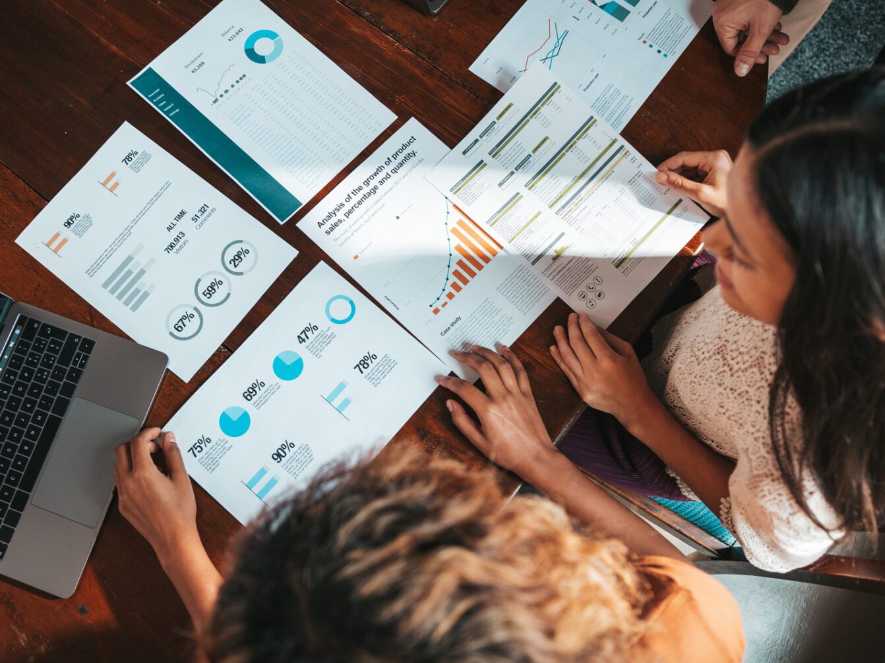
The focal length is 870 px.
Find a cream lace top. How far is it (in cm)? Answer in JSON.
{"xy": [736, 428], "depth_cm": 100.4}
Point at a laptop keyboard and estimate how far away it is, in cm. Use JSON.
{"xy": [9, 437], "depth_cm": 103.3}
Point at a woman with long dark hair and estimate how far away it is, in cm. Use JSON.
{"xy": [799, 321], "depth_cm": 78.2}
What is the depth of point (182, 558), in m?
0.98
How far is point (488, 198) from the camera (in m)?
1.12
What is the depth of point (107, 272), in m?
1.09
